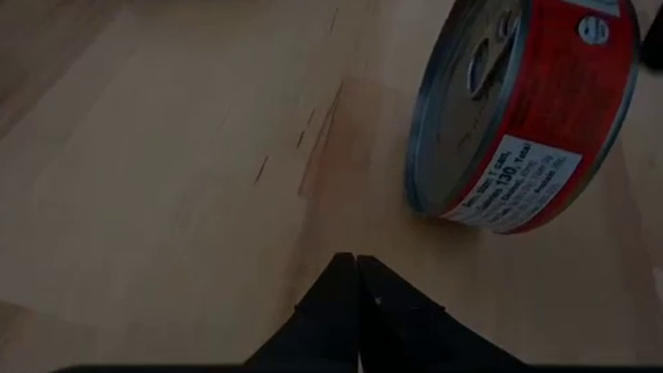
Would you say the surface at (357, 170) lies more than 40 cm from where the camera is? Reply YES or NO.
NO.
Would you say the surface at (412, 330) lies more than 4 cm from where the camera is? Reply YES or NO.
YES.
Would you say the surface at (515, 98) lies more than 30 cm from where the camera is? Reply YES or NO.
NO.
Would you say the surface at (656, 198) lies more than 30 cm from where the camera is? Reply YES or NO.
NO.
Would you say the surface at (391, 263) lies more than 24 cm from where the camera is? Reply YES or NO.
NO.
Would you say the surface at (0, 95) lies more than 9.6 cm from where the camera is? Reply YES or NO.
YES.
